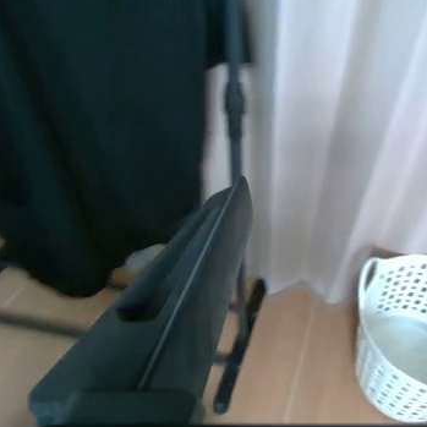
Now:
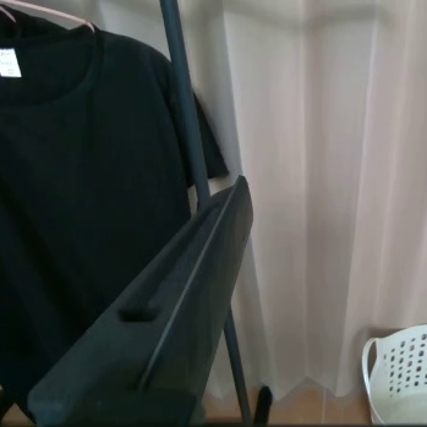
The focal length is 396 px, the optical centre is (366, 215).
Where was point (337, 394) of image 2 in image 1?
[328, 300]
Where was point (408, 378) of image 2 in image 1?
[398, 300]
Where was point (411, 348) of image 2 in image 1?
[409, 274]
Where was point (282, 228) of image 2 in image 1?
[306, 128]
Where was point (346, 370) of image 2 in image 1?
[342, 280]
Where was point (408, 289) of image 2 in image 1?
[420, 217]
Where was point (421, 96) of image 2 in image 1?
out of view
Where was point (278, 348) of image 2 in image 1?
[280, 246]
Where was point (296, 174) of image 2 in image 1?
[333, 73]
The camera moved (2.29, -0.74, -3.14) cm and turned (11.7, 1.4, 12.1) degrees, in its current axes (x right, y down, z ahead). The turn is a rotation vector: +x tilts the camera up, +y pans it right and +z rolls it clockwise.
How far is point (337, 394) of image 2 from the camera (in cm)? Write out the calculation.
Same point in image 1: (328, 300)
Lens distortion: small
Corrected for the turn = (328, 300) rotated by (-11.7, -1.4, -12.1) degrees = (344, 397)
Disparity in x = 344 - 337 = 7 px, too small to triangulate
Depth: about 116.0 cm
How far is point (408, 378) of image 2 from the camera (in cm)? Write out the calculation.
Same point in image 1: (398, 300)
Lens distortion: small
Corrected for the turn = (398, 300) rotated by (-11.7, -1.4, -12.1) degrees = (417, 380)
Disparity in x = 417 - 408 = 9 px, too small to triangulate
Depth: about 111.1 cm
